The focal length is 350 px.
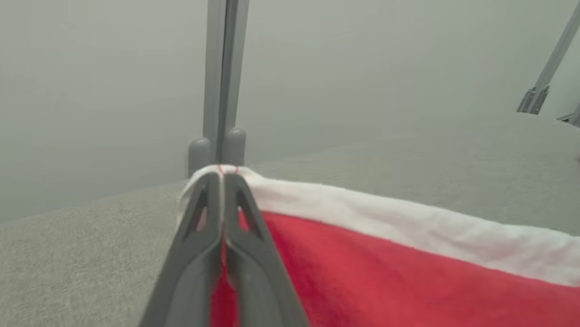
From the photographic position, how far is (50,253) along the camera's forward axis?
196 millimetres

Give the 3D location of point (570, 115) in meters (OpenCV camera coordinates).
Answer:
(0.840, -0.144, 1.187)

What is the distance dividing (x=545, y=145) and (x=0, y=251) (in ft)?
1.748

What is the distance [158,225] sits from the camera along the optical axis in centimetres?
23.1

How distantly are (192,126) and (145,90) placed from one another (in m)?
0.100

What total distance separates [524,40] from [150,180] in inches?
38.98

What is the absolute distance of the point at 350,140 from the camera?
814 mm

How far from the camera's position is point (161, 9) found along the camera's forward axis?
17.30 inches

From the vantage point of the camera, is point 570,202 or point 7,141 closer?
point 570,202

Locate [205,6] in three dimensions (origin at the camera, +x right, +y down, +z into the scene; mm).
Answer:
(-115, -217, 473)

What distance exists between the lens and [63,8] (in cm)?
36.9

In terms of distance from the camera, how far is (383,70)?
0.755 meters

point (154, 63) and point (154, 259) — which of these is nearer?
point (154, 259)

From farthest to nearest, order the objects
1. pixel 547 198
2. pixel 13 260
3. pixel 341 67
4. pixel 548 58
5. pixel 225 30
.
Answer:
pixel 548 58 → pixel 341 67 → pixel 225 30 → pixel 547 198 → pixel 13 260

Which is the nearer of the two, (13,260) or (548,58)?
(13,260)

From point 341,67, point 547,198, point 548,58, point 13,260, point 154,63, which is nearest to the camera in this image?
point 13,260

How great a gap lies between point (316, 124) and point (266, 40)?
21.9 centimetres

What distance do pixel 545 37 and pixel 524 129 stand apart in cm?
73.9

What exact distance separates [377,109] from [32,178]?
67.1cm

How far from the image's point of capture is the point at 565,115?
1196 mm

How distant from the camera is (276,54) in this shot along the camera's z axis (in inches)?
23.26

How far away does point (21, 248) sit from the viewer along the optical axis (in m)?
0.195

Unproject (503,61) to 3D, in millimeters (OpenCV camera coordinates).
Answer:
(539, -260, 985)
